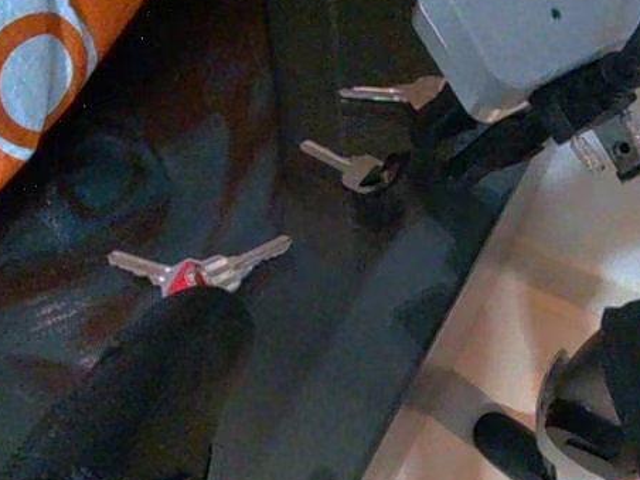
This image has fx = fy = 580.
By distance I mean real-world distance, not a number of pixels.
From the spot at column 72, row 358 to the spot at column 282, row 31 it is 7.4 inches.
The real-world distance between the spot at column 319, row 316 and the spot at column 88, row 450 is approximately 6.7 inches.
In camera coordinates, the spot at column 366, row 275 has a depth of 9.4 inches.
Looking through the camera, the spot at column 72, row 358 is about 9.3 inches away.
